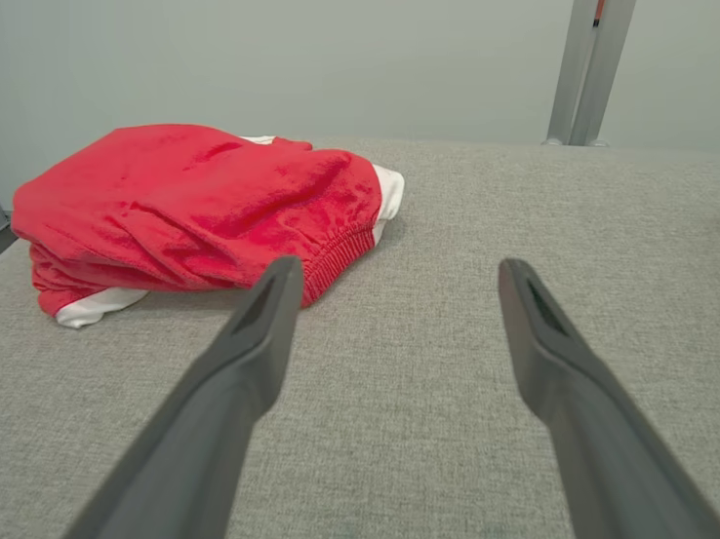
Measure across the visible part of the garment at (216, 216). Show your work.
Actual size: about 18.9 cm
Edge pixels: (17, 235), (400, 199)
Apparent size = sqrt((400 - 17)^2 + (235 - 199)^2) = 385 px
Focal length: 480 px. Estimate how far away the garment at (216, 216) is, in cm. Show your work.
Depth = focal length * actual size / apparent size = 480 * 18.9 / 385 = 23.6 cm
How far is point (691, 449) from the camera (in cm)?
17.6
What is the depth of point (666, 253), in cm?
26.6
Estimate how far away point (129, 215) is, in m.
0.23
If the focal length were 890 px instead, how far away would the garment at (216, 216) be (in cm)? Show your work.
Depth = focal length * actual size / apparent size = 890 * 18.9 / 385 = 43.7 cm
